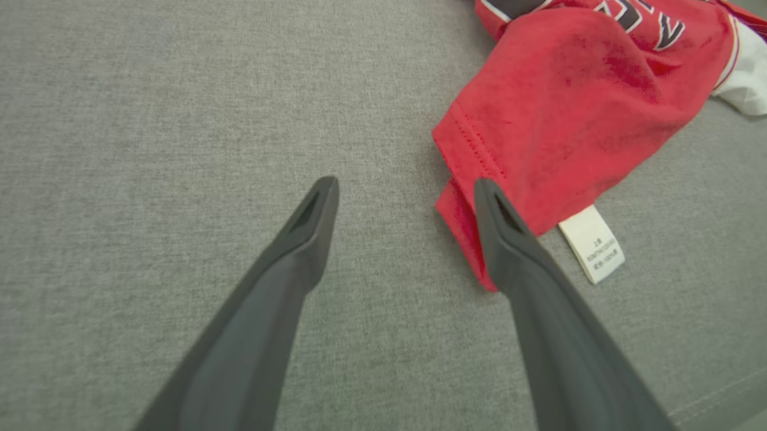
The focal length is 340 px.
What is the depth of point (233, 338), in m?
0.059
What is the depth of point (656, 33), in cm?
21.4
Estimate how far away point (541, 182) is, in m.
0.157
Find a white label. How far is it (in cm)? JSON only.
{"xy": [594, 244], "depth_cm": 16.1}
